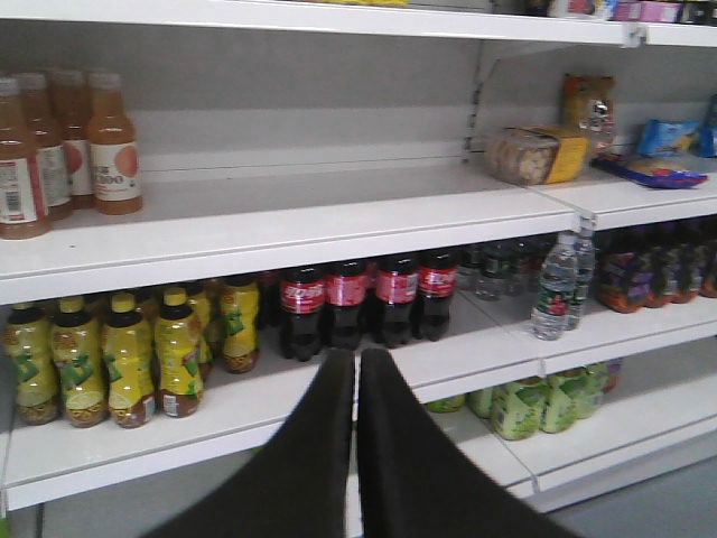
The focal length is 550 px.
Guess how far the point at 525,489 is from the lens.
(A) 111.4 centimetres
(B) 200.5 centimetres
A

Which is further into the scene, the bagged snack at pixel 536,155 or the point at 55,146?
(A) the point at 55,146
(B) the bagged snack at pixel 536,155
B

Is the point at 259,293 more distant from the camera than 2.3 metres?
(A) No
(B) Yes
A

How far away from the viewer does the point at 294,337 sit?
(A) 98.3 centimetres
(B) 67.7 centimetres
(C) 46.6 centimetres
A

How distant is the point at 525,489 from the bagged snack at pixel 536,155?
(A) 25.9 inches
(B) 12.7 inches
A

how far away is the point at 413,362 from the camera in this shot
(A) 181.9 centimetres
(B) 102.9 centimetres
B

